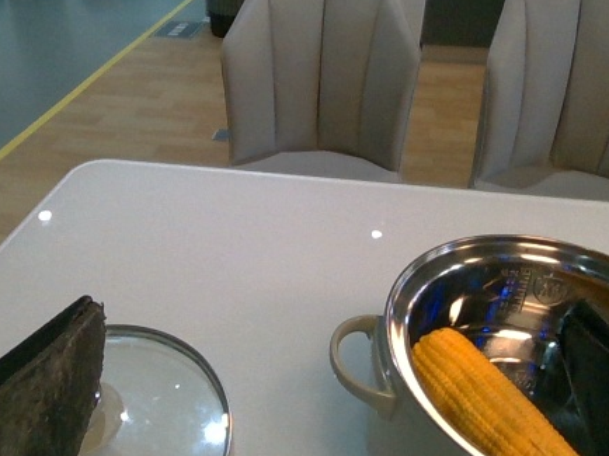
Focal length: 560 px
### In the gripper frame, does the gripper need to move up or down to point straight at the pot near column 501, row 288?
down

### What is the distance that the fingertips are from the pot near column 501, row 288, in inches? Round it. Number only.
16

